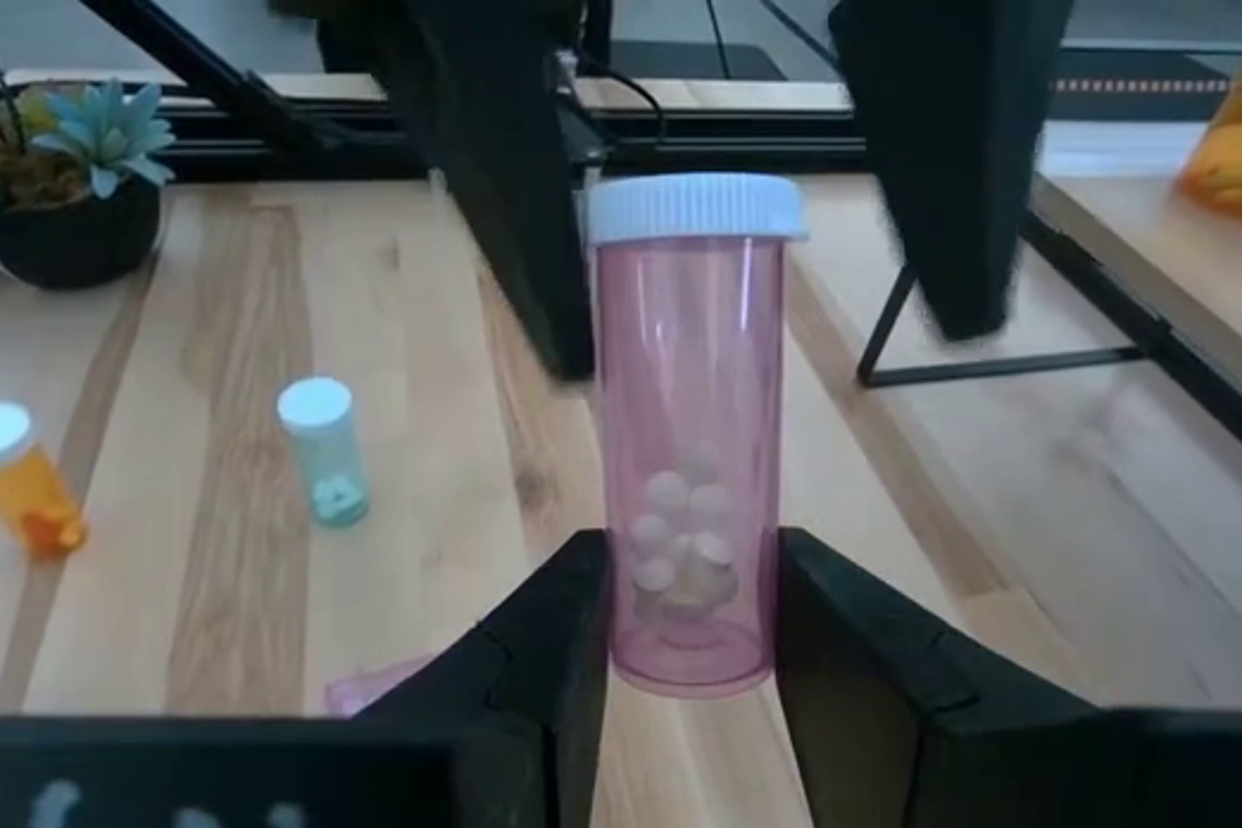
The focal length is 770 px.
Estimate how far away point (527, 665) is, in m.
0.067
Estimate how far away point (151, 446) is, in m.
0.342
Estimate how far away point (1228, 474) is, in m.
0.407
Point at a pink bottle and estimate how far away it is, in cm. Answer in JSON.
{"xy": [691, 234], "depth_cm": 8.5}
